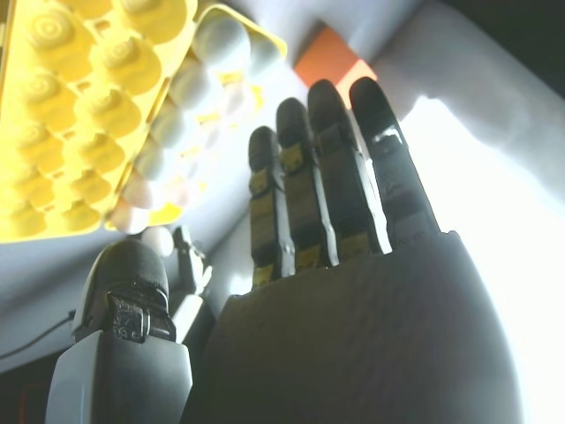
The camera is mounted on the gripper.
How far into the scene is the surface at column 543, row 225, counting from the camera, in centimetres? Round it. 48 cm
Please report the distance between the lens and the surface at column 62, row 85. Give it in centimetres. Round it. 15 cm
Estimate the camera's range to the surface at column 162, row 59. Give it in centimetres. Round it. 16 cm
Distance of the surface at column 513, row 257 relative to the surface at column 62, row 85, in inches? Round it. 25 in
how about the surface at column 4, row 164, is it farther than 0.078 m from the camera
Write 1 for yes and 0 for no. 1
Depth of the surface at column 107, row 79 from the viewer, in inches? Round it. 6 in
